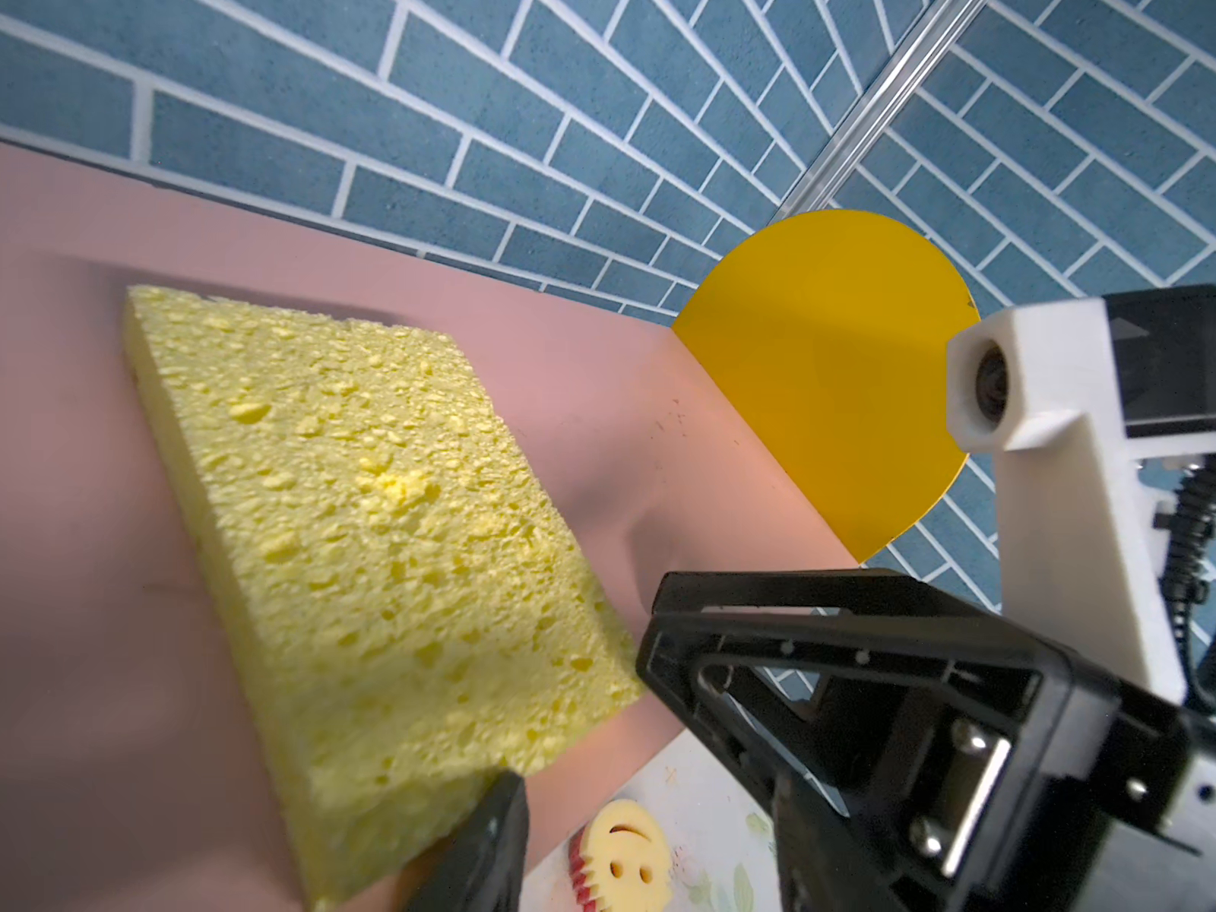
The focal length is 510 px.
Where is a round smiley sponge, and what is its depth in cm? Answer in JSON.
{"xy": [620, 856], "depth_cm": 50.1}
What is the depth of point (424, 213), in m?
0.357
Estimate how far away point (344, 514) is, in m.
0.103
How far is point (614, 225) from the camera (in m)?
0.479
